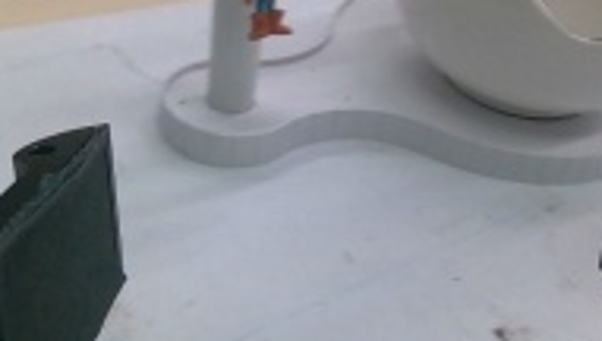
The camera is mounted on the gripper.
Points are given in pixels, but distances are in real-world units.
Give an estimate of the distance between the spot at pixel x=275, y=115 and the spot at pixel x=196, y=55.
approx 7.5 cm
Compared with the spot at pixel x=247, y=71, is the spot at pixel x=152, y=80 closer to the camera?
No.
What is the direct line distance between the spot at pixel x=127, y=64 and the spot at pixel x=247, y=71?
That's roughly 7.8 cm.
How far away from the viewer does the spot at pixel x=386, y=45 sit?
Maybe 34.2 cm.
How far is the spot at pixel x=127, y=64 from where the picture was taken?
Estimated at 32.1 cm.
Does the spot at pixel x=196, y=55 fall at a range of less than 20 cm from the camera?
No.
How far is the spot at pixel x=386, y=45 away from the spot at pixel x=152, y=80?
~11.6 cm
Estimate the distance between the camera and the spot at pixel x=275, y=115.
Around 28.4 cm.
